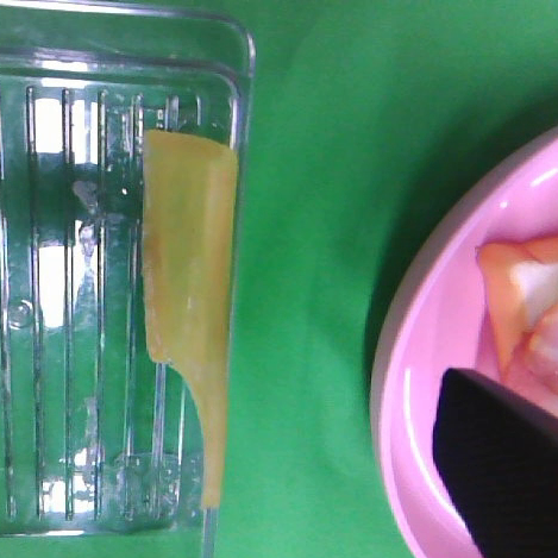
What is the depth value of the plate near <434, 330>?
21.4cm.
How far left/right must the TCP travel to sit in line with the plate near <434, 330>?
8.7cm to the right.
